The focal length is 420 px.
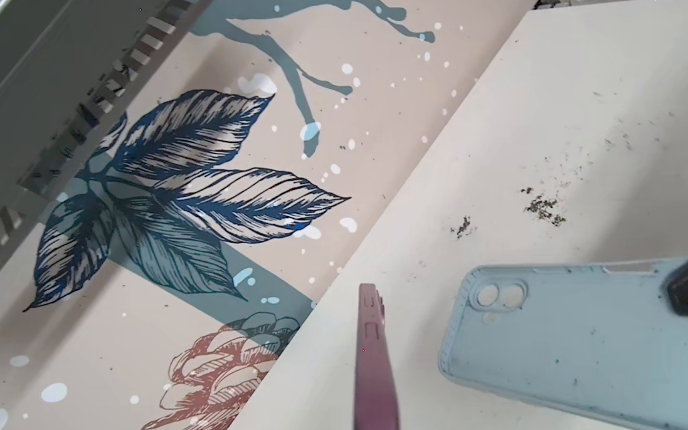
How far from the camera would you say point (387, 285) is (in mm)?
519

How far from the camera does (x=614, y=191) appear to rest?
391 mm

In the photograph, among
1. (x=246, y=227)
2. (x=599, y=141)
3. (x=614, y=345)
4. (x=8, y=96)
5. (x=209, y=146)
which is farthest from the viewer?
(x=246, y=227)

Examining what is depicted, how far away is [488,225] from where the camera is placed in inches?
18.41

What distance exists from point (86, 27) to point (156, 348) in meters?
0.362

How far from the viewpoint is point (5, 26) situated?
0.350 meters

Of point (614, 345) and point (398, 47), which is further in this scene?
point (398, 47)

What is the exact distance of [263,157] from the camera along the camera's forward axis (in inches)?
20.92

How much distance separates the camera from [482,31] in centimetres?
63.5

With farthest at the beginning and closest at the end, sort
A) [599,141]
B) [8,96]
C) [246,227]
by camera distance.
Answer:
[246,227] → [599,141] → [8,96]

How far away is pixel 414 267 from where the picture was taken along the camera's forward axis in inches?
19.88

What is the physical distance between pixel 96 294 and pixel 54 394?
11.8 centimetres

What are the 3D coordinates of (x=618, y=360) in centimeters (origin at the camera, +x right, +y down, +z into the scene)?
(12.9, 6.4, 18.7)

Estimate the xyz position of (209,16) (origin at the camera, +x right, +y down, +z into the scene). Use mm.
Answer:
(-140, -193, 473)

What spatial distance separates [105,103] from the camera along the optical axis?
0.298 m

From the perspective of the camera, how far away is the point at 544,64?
55.3 cm

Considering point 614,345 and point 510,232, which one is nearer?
point 614,345

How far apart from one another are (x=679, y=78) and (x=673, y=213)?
15.2 centimetres

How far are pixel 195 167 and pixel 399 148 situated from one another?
0.278 m

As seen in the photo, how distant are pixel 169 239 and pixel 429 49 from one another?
16.30 inches

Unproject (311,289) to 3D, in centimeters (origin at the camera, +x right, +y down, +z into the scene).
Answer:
(-4.5, 10.1, 59.8)

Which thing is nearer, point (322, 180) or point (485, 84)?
point (322, 180)

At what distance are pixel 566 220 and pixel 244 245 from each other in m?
0.372
